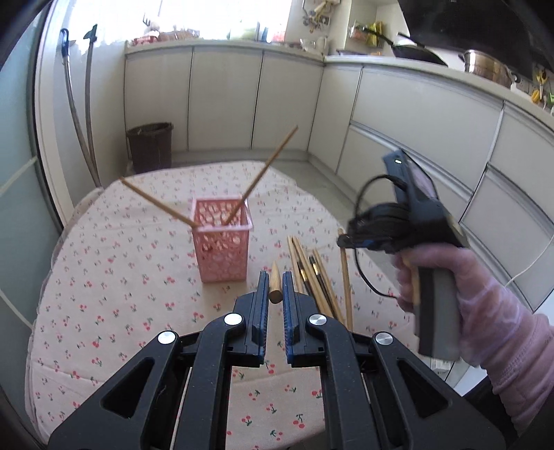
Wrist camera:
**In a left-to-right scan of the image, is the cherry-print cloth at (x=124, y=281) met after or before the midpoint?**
Before

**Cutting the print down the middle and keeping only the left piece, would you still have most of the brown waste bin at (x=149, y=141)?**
Yes

